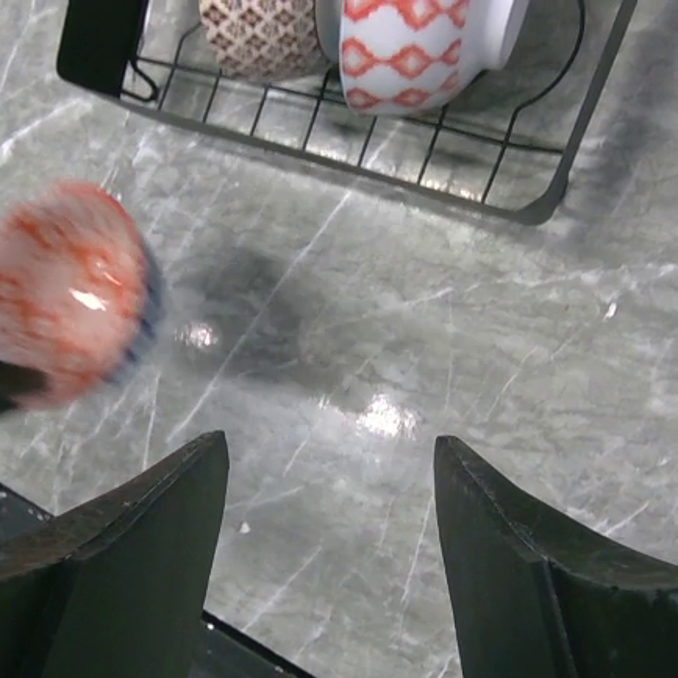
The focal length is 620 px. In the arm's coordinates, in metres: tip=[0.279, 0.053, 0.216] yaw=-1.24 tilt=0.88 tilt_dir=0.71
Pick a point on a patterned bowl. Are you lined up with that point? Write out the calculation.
Patterned bowl: at (61, 303)
Where the gripper would land if lowered straight down: (497, 379)
Gap right in the image: about -0.216 m
Gap up in the image: about 0.041 m
Image right, in the arm's axes = (cos(yaw), sin(yaw)) = (cos(-1.24), sin(-1.24)) = (0.325, -0.946)
Image up, in the arm's axes = (-sin(yaw), cos(yaw)) = (0.946, 0.325)
Move = gap right * image right + gap up * image up = -0.216 * (0.325, -0.946) + 0.041 * (0.946, 0.325) = (-0.031, 0.218) m
Target = tip + move = (0.279, 0.053) + (-0.031, 0.218) = (0.248, 0.271) m
Distance to move = sqrt((-0.031)^2 + 0.218^2) = 0.220 m
Lined up (within 0.02 m)? 0.220 >= 0.02, so no
